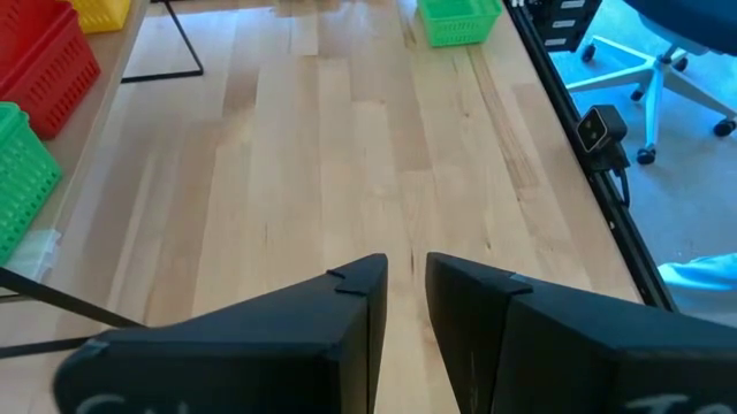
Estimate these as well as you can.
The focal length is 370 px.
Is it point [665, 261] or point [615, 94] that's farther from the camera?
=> point [615, 94]
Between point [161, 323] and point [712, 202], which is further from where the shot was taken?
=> point [712, 202]
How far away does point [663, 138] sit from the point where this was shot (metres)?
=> 1.56 meters
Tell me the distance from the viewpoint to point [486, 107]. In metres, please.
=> 0.54 meters
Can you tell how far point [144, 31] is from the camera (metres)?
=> 0.66 meters
